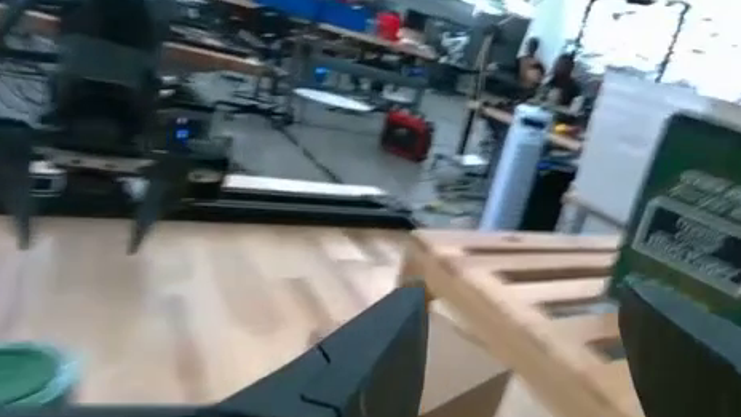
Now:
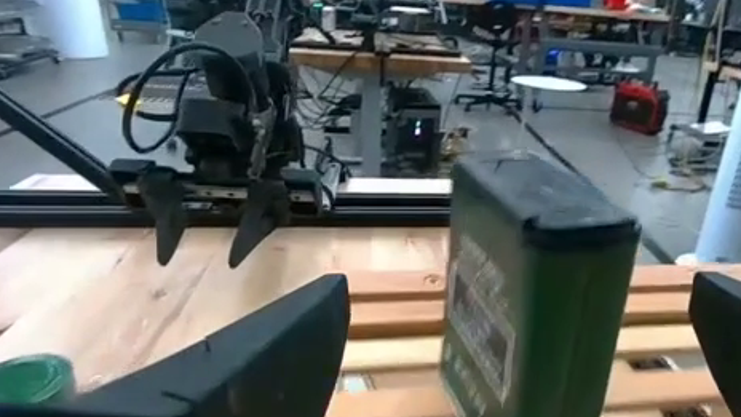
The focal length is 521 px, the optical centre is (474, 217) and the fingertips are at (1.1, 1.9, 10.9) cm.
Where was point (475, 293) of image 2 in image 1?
[697, 217]
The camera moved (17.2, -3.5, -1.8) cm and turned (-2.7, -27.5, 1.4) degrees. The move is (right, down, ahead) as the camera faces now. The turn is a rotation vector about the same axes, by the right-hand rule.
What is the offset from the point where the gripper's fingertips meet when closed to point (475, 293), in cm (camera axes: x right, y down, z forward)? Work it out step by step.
In image 1: (697, 217)
Lens distortion: small
With the camera's turn undone = (697, 217) rotated by (2.7, 27.5, -1.4) degrees = (1110, 174)
Parallax in x = 1110 − 475 = 635 px
Pixels from centre = 1110 − 474 = 636 px
Depth = (focal length × move right − pixels from centre × move ahead) / parallax = (521 × 17.2 − 636 × (-1.8)) / 635 = (8961.2 − (-1144.8)) / 635 = 10106 / 635 = 15.9 cm
Right of the camera = (x − centre x) × depth / focal length = (475 − 474) × 15.9 / 521 = 0.0 cm
Down from the camera = (y − centre y) × depth / focal length = (293 − 217) × 15.9 / 521 = 2.3 cm
Offset = (right, down, depth) − fingertips = (0.0, 2.3, 15.9) − (1.1, 1.9, 10.9) = (-1.1, 0.4, 5.0) cm
Between the fingers? no
